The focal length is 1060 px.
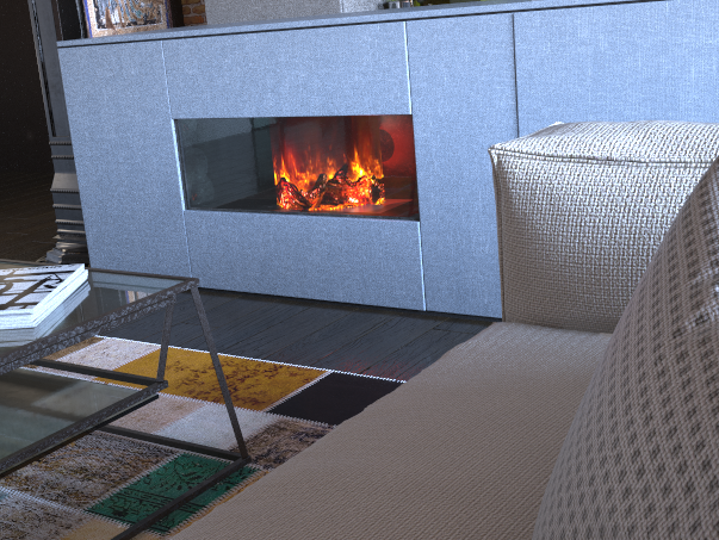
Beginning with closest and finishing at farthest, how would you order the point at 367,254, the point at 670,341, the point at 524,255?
the point at 670,341
the point at 524,255
the point at 367,254

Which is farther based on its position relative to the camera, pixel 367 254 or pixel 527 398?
pixel 367 254

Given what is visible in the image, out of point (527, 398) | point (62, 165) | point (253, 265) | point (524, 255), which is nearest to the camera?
point (527, 398)

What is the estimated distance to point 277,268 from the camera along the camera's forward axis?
3265 millimetres

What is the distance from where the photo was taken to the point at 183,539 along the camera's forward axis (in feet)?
3.59

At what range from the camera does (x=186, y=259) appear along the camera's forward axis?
3467mm

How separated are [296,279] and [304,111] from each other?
0.52 m

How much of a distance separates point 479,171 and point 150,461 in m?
1.18

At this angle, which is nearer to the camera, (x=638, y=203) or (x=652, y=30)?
(x=638, y=203)

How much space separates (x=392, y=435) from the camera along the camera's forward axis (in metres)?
1.27

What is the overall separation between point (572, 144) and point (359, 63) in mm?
1363

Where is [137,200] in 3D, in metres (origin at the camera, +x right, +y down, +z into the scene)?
(-0.75, -0.23, 3.52)

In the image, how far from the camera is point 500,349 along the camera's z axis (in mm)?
1567

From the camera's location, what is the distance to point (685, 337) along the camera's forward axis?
0.66 meters

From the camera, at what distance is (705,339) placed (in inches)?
25.0

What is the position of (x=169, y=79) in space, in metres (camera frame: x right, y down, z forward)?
(-0.60, -0.60, 3.31)

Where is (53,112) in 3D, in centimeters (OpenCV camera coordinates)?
(-115, -59, 390)

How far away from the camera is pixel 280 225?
322 cm

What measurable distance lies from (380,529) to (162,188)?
8.41ft

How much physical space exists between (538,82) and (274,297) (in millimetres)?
1117

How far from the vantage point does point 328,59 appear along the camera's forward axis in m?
2.97

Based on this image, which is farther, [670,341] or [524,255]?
[524,255]

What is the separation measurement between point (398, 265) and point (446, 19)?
2.29 feet
